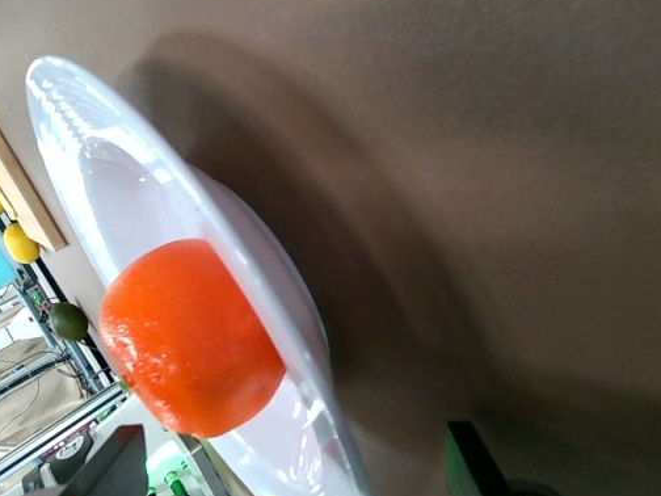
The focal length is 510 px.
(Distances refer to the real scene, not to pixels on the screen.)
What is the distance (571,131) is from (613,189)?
11 mm

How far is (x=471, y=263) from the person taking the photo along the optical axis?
111 mm

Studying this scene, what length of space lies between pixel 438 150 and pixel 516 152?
0.68 inches

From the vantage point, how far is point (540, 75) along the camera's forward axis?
0.079 meters

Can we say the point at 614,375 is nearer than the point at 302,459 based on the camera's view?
Yes

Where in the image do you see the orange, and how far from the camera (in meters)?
(190, 336), 0.167 meters

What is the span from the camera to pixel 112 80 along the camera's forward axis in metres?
0.223

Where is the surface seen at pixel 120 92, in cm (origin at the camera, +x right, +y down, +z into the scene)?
(-9.3, -6.9, 22.4)

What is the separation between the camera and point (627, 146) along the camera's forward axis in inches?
2.92

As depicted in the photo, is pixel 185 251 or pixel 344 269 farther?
pixel 185 251

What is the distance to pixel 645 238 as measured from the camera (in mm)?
79

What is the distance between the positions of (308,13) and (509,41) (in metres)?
0.049

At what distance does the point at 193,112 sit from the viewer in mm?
177

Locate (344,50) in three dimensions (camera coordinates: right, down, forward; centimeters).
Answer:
(0.3, -4.2, 10.8)

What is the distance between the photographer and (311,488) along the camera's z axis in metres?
0.198

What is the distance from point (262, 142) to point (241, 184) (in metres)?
0.029

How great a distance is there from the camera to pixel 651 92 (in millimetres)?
68

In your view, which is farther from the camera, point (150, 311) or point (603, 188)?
point (150, 311)
